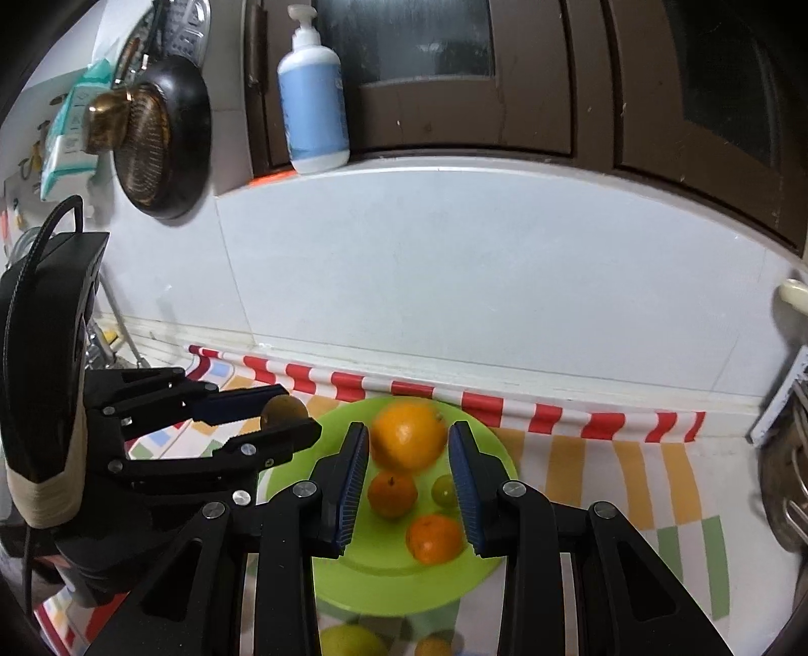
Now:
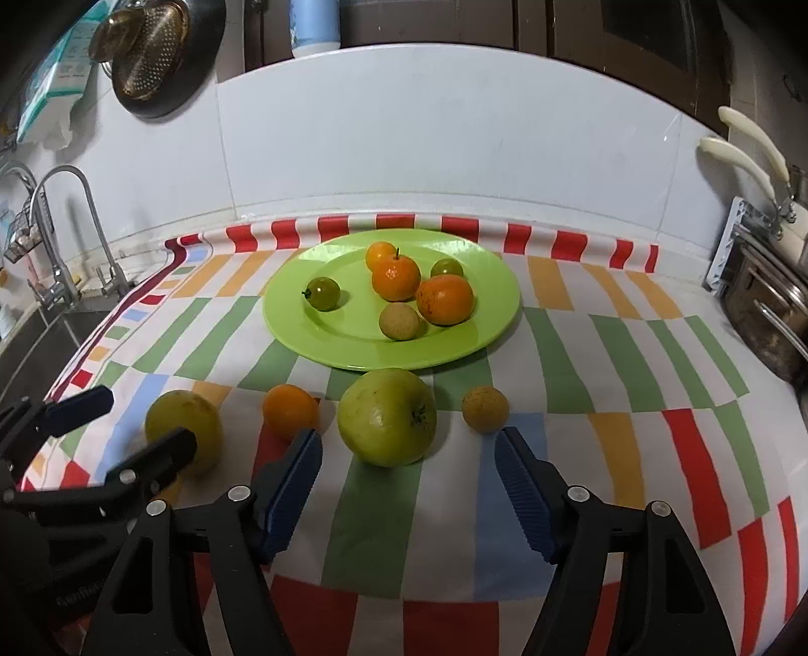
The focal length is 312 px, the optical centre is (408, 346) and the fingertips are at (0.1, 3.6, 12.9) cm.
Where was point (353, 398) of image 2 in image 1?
[331, 646]
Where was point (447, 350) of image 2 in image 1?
[421, 600]
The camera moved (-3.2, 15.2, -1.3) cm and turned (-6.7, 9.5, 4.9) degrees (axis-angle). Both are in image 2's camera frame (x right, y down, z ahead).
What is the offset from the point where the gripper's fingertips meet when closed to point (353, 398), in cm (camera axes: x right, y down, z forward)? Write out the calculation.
Same point in image 1: (331, 646)
Lens distortion: too large to triangulate
Depth ~ 14.2 cm
Right of the camera = (x - centre x) * depth / focal length = (353 - 408) * 14.2 / 312 = -2.5 cm
Down from the camera = (y - centre y) * depth / focal length = (398 - 346) * 14.2 / 312 = 2.4 cm
Offset = (right, down, depth) - fingertips = (-2.5, 2.4, 14.2) - (0.1, 3.6, 12.9) = (-2.6, -1.2, 1.3) cm
Between the fingers? no
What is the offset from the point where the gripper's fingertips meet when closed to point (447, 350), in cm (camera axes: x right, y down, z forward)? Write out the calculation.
Same point in image 1: (421, 600)
Lens distortion: too large to triangulate
Depth ~ 19.6 cm
Right of the camera = (x - centre x) * depth / focal length = (447 - 408) * 19.6 / 312 = 2.5 cm
Down from the camera = (y - centre y) * depth / focal length = (350 - 346) * 19.6 / 312 = 0.3 cm
Offset = (right, down, depth) - fingertips = (2.5, 0.3, 19.6) - (0.1, 3.6, 12.9) = (2.4, -3.3, 6.7) cm
Between the fingers? no
